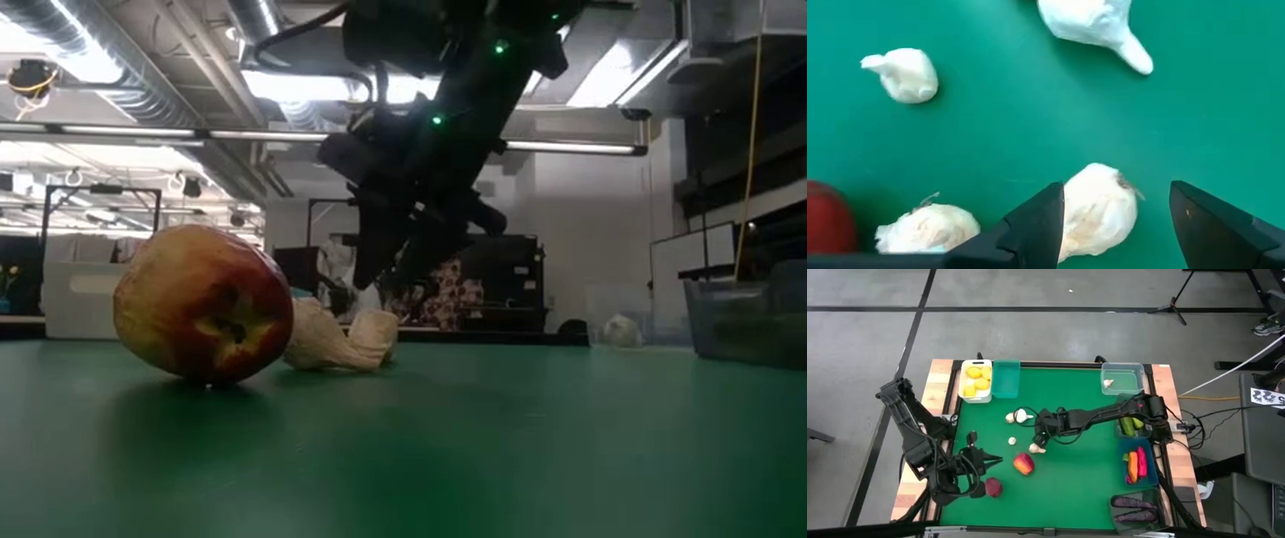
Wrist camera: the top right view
Query: In the left-right direction, how far is the garlic bulb at (1098, 209) from the fingers? Answer in a sentence.
Result: Centering the tool tip on the garlic bulb at (1098, 209) calls for a sideways translation of 0.2 inches to the left.
Query: How far past the fingertips, in the pointing direction, is the garlic bulb at (1098, 209)? Answer in a sentence.
Result: Projected onto the approach axis, the distance from the fingertips to the garlic bulb at (1098, 209) comes to 0.5 inches.
